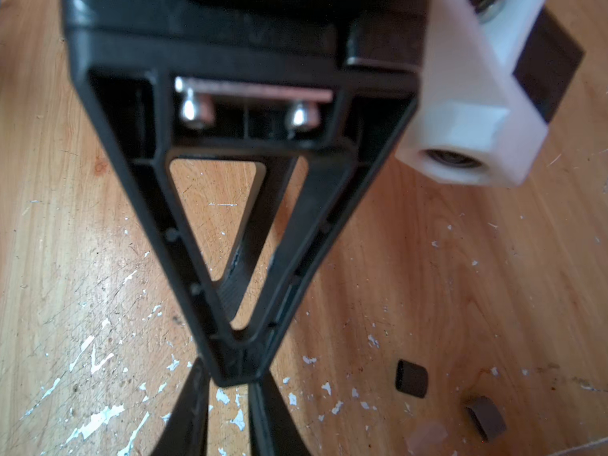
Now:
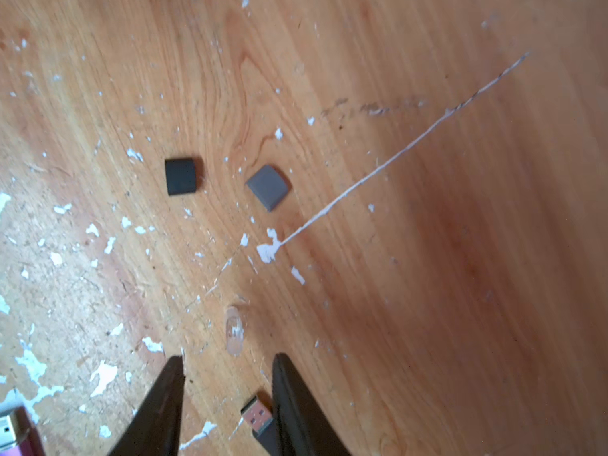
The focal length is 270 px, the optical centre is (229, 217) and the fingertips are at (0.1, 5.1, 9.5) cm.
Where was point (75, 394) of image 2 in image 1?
out of view
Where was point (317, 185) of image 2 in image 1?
[528, 433]
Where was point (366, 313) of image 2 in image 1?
out of view
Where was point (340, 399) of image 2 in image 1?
out of view
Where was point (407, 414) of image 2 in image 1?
out of view
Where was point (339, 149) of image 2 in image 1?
[551, 408]
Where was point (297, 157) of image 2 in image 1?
[511, 399]
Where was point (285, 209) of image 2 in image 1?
[498, 445]
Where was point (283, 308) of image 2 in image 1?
out of view
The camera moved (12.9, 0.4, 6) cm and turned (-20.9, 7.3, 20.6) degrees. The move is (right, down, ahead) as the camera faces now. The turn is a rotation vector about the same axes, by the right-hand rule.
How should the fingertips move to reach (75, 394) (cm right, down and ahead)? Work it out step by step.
Match in image 1: out of view, so can't triangulate
Depth by eye ≈ 14.2 cm
Right of the camera ≈ -8.1 cm
Down from the camera ≈ 8.7 cm
Offset = (right, down, depth) − fingertips = (-8.1, 8.7, 14.2) − (0.1, 5.1, 9.5) = (-8.2, 3.6, 4.7) cm
Between the fingers? no
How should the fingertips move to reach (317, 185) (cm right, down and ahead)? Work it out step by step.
Match in image 1: (528, 433)
Lens distortion: small
With the camera's turn undone = (528, 433) rotated by (20.9, -7.3, -20.6) degrees = (460, 210)
Disparity in x = 460 − 317 = 143 px
Pixels from centre = 460 − 229 = 231 px
Depth = (focal length × move right − pixels from centre × move ahead) / disparity = (270 × 12.9 − 231 × 6) / 143 = (3483 − 1386) / 143 = 2097 / 143 = 14.7 cm
Right of the camera = (x − centre x) × depth / focal length = (317 − 229) × 14.7 / 270 = 4.8 cm
Down from the camera = (y − centre y) × depth / focal length = (185 − 217) × 14.7 / 270 = -1.7 cm
Offset = (right, down, depth) − fingertips = (4.8, -1.7, 14.7) − (0.1, 5.1, 9.5) = (4.7, -6.8, 5.2) cm
Between the fingers? no
